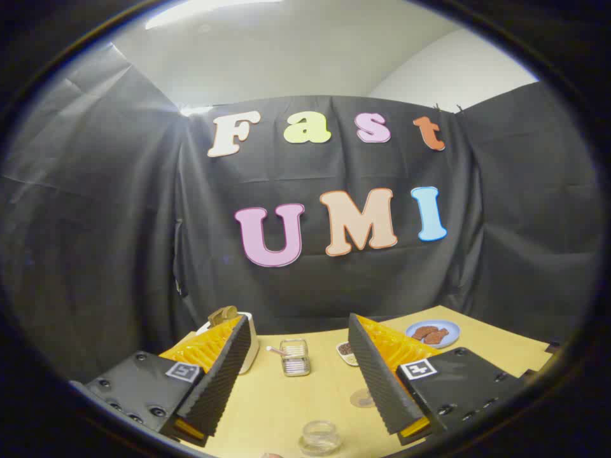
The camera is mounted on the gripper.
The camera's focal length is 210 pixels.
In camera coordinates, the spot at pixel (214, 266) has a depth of 83.7 cm.
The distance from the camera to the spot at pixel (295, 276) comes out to 85.3 cm.
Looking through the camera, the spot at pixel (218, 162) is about 87.8 cm away.
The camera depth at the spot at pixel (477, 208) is 82.8 cm.
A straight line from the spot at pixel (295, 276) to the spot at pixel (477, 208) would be 101.8 cm long.
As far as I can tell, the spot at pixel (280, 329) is 83.1 cm from the camera.
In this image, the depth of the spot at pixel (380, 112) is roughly 93.8 cm.
